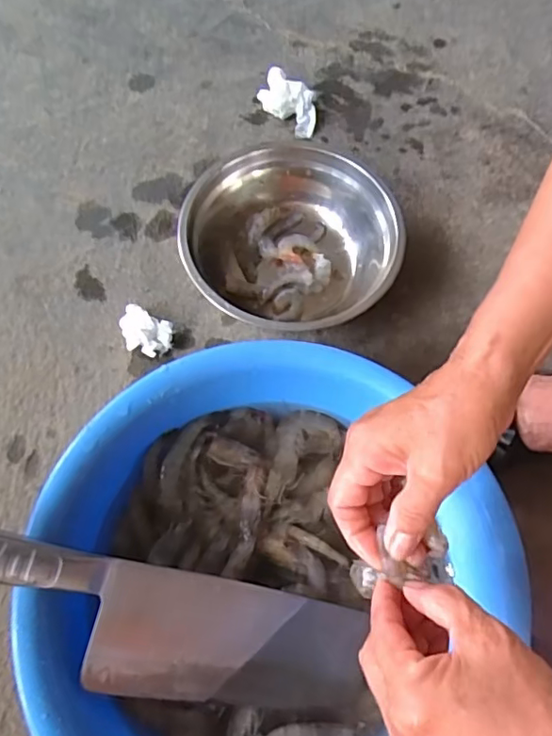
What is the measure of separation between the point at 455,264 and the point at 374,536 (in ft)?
1.240

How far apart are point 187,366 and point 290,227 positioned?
253mm

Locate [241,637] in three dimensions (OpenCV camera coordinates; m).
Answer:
(-0.025, 0.194, 0.405)

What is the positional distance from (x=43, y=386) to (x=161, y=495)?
0.594 ft

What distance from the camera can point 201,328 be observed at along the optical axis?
1.862 feet

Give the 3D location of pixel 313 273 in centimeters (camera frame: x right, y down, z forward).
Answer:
(3.8, -9.7, 57.3)

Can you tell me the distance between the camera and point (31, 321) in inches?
22.29

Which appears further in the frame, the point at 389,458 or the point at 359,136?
the point at 359,136

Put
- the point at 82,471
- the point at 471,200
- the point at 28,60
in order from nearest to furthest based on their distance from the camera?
the point at 82,471 < the point at 471,200 < the point at 28,60

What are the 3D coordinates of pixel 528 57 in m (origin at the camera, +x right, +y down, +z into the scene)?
(0.328, -0.403, 0.719)

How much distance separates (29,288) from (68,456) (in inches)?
10.17

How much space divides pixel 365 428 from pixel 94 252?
1.349ft

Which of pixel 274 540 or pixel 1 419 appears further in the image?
pixel 1 419

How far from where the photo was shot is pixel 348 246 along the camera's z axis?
580 millimetres

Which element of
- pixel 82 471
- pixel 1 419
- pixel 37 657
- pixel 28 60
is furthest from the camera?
pixel 28 60

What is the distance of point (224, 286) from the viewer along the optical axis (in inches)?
22.37

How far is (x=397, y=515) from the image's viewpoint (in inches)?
12.12

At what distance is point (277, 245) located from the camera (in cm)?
59.9

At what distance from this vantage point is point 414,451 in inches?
11.37

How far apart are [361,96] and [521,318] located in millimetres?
503

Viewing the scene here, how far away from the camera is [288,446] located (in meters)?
0.465

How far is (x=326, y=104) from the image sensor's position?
2.222 ft

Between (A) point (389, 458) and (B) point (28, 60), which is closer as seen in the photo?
(A) point (389, 458)
